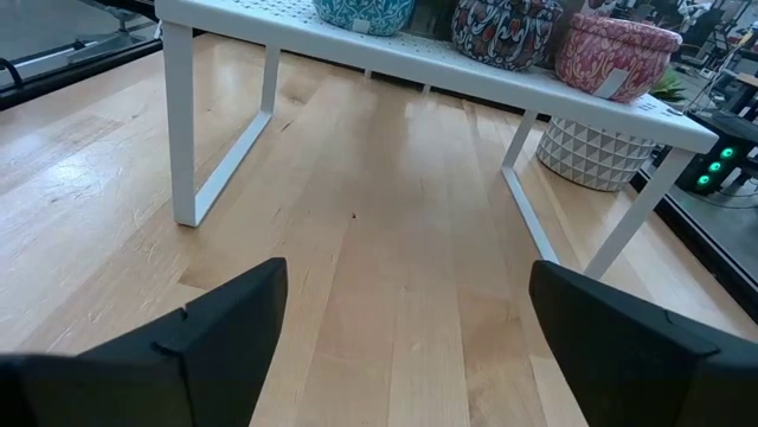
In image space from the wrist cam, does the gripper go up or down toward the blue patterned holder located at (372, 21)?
up
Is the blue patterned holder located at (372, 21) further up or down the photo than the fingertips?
up
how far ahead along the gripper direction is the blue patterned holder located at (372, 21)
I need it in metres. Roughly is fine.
0.14
